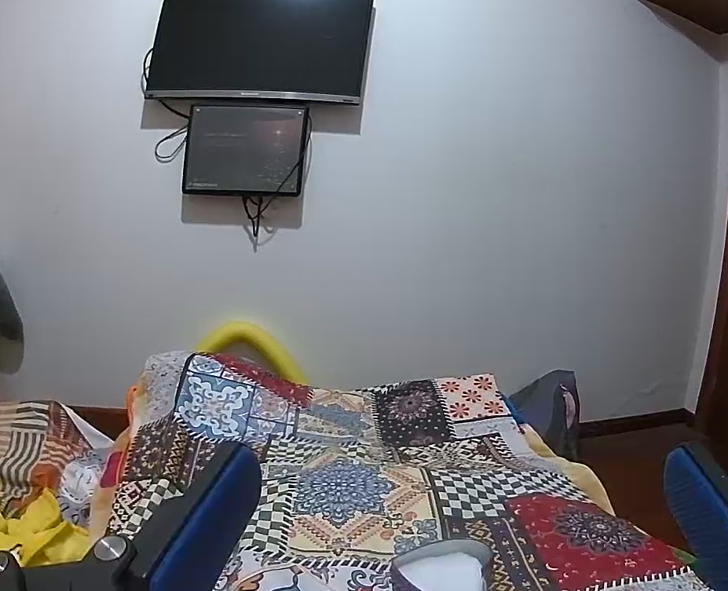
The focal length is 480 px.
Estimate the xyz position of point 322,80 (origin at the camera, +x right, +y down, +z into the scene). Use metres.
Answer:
(-0.155, -0.674, 1.425)

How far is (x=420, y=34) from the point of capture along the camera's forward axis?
1499 millimetres

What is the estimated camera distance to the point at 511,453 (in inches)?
31.92

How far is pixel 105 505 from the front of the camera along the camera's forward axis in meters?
0.602

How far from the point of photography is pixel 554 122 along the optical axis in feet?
5.308

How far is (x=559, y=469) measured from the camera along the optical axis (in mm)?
688

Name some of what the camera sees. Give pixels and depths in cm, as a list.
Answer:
- patterned cloth (336,589): 39.6 cm
- TV (261,39): 136.9 cm
- purple heart-shaped box (444,581): 37.5 cm

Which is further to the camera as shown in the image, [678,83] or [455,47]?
[678,83]

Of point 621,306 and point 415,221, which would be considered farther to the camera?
point 621,306

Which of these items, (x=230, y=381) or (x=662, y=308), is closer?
(x=230, y=381)

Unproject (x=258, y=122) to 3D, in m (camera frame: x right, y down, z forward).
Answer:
(-0.344, -0.533, 1.419)

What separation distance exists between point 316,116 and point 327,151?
0.125 meters

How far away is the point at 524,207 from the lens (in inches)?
65.33

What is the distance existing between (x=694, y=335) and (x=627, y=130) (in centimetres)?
104.1

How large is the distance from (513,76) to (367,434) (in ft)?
4.451

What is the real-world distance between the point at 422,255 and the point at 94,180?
117.7 centimetres

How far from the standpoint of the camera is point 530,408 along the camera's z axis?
62.41 inches

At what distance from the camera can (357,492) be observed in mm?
539
